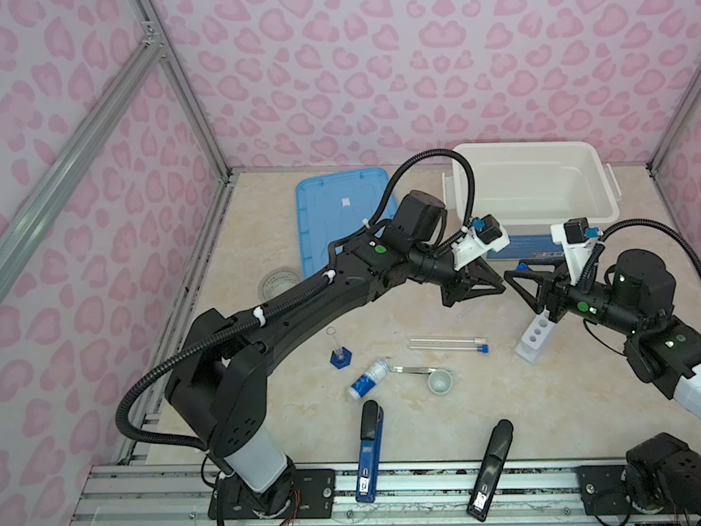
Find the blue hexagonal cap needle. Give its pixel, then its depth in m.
(339, 357), 0.894 m
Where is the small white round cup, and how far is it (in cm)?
(440, 382), 85.6 cm
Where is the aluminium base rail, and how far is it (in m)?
(531, 496), 0.753 m
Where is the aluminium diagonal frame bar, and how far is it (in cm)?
(149, 54), 89.1 cm
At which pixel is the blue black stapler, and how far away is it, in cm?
(371, 432), 76.6 cm
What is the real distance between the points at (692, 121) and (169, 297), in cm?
130.4
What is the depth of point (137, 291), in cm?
91.4
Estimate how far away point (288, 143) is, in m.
1.204
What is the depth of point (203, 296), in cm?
100.2
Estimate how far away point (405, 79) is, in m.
1.061
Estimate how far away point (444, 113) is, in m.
1.137
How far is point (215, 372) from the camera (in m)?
0.484
